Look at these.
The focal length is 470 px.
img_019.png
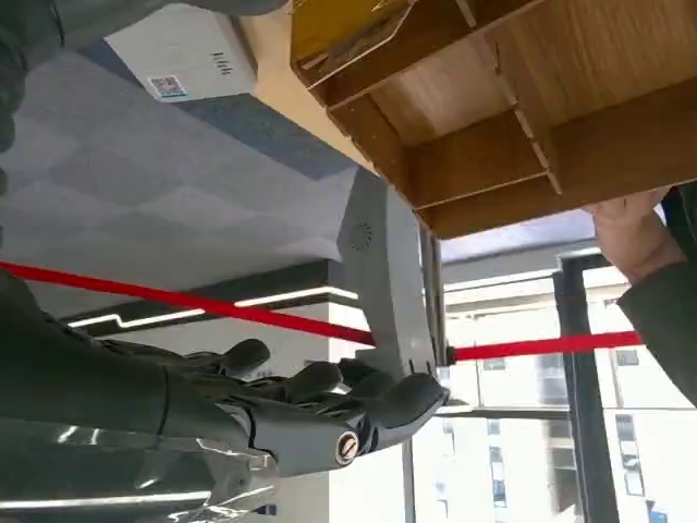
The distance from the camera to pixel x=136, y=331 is 182.1 in.
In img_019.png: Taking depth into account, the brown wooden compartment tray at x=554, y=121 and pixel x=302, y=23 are 7.0 in apart.
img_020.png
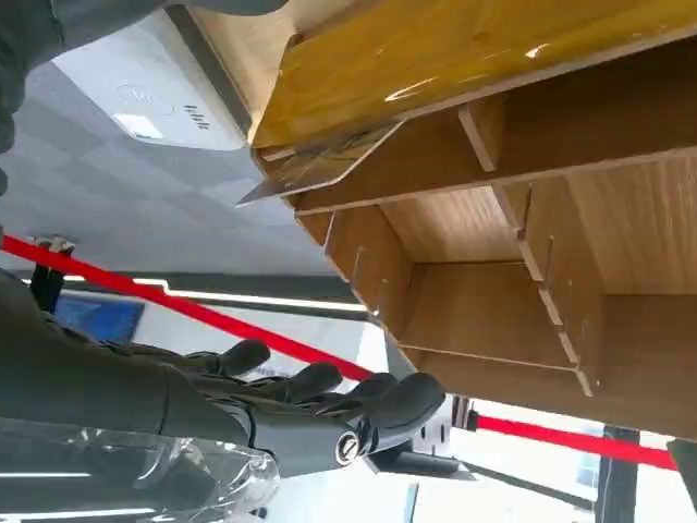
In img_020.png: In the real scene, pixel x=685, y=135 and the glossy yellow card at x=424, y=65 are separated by 2.9 in, point to point.
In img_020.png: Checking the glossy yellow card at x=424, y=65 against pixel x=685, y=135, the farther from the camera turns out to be the glossy yellow card at x=424, y=65.
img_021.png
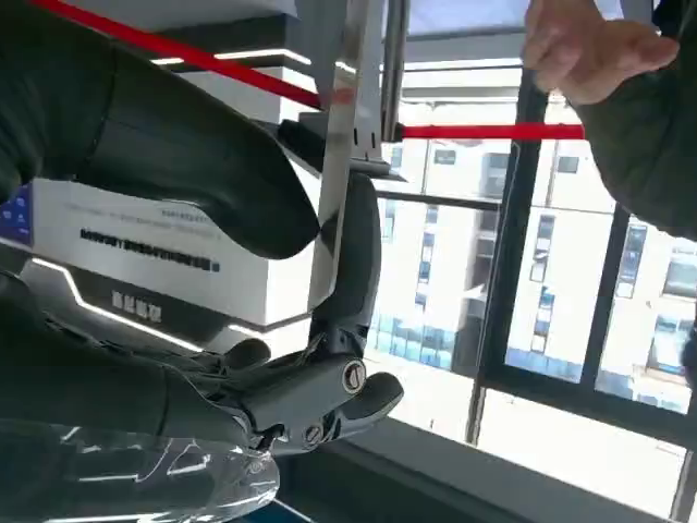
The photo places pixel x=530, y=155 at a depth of 127.8 in.
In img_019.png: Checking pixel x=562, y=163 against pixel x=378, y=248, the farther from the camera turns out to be pixel x=378, y=248.
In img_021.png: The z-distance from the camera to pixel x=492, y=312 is 135.6 in.
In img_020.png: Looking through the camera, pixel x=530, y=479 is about 128.6 in away.
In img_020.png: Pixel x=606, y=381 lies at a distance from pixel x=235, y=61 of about 9.6 in.
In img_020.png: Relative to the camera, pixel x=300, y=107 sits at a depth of 7.6 in.
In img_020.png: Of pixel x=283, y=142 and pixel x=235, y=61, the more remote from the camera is pixel x=235, y=61.
